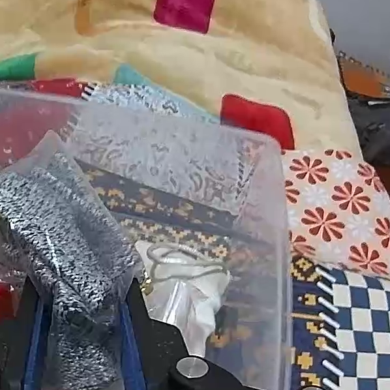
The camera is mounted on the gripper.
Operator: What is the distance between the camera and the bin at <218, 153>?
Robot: 21.0 cm.
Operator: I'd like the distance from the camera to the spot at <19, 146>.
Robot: 21.1 cm.
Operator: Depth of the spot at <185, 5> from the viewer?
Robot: 55.7 cm.
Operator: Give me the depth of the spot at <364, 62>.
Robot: 149.8 cm.
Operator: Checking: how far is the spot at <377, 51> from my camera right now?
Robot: 145.6 cm.
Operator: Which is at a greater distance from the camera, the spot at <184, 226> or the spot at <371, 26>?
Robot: The spot at <371, 26>.
